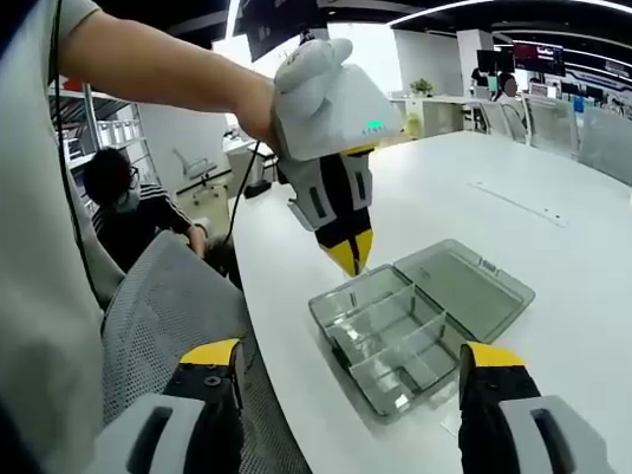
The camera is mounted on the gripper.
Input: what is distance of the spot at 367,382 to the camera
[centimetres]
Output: 22.3 centimetres.
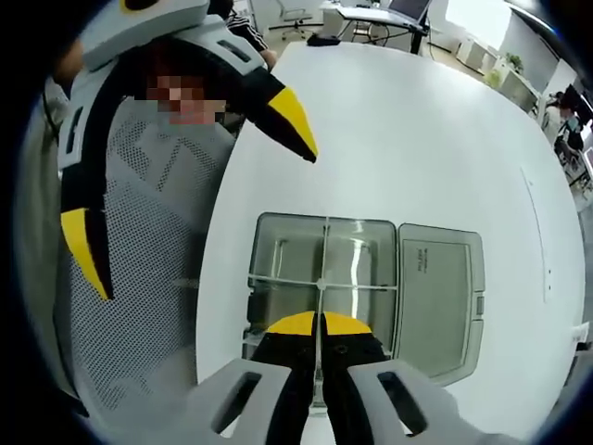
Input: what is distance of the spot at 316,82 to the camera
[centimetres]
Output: 30.3 centimetres.
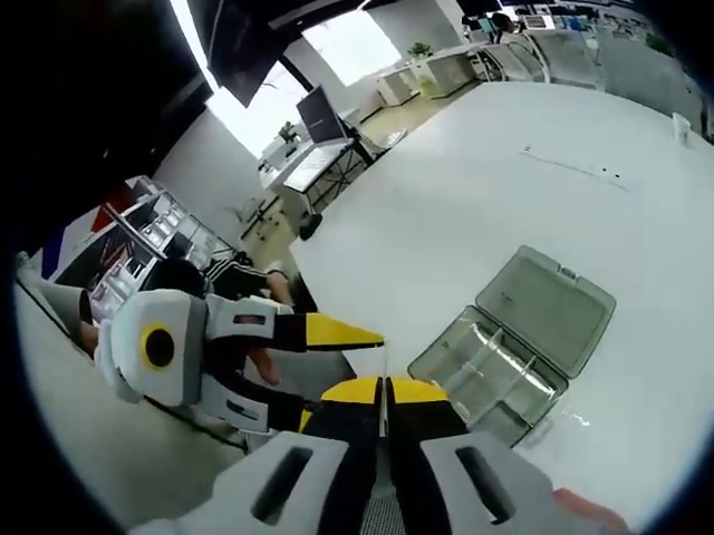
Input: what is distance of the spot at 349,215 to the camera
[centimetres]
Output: 65.9 centimetres.
